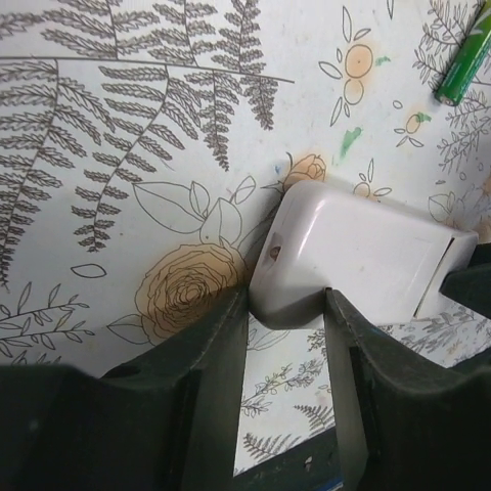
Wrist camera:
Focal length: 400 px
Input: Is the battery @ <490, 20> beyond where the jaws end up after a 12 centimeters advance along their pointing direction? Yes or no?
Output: No
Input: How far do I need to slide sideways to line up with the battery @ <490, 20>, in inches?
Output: right by 3.1
